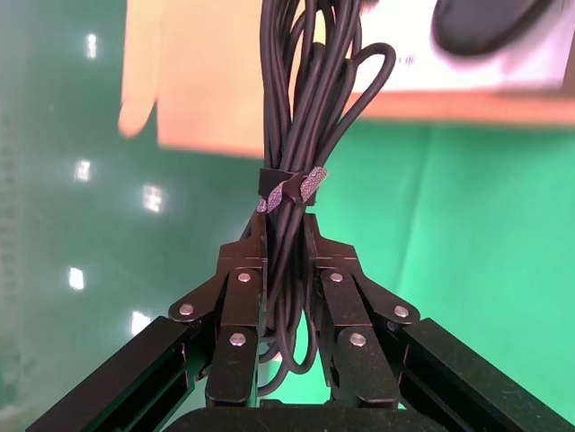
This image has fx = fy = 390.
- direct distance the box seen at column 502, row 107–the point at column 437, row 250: 10.3 centimetres
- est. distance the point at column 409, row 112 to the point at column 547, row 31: 8.7 centimetres
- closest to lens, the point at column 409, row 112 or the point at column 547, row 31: the point at column 547, row 31
